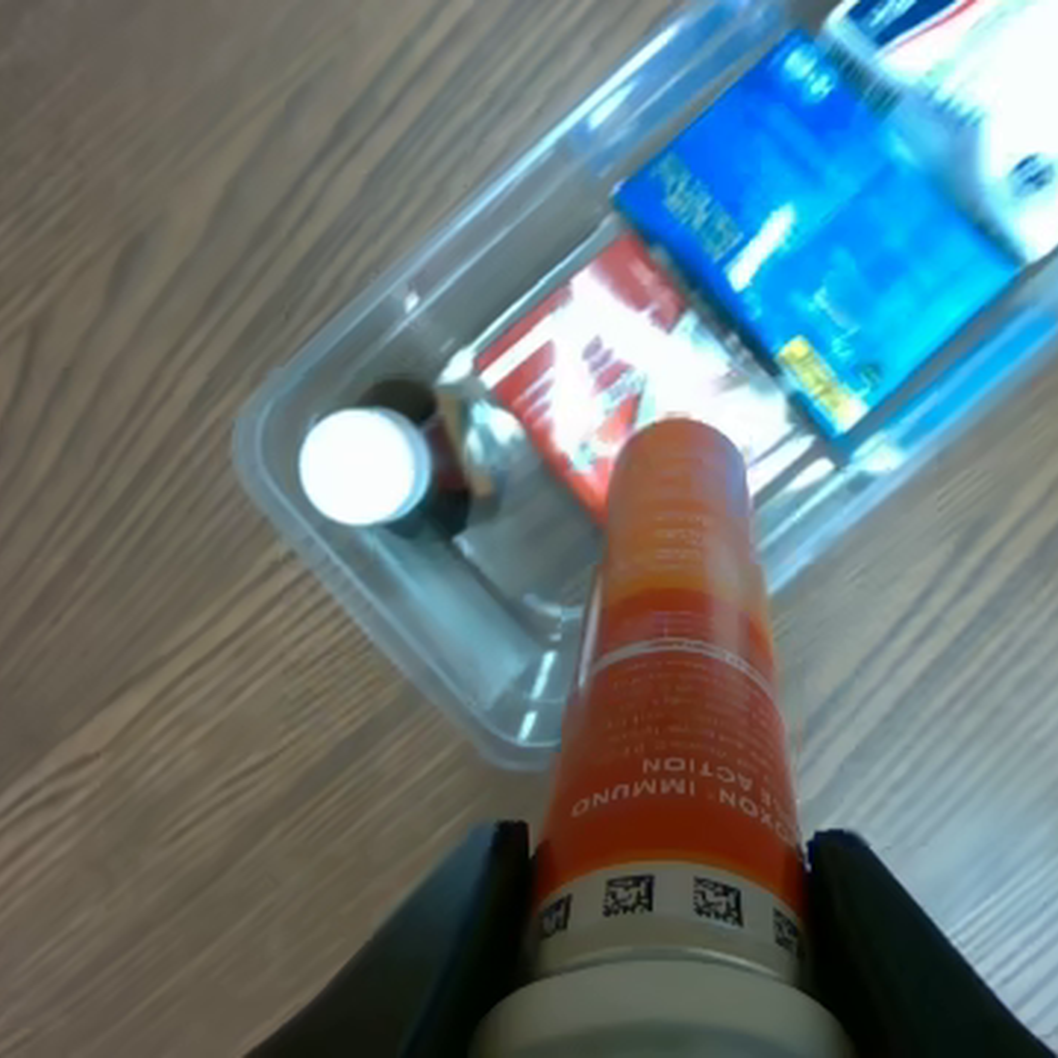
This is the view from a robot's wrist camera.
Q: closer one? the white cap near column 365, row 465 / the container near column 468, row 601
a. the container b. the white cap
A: b.
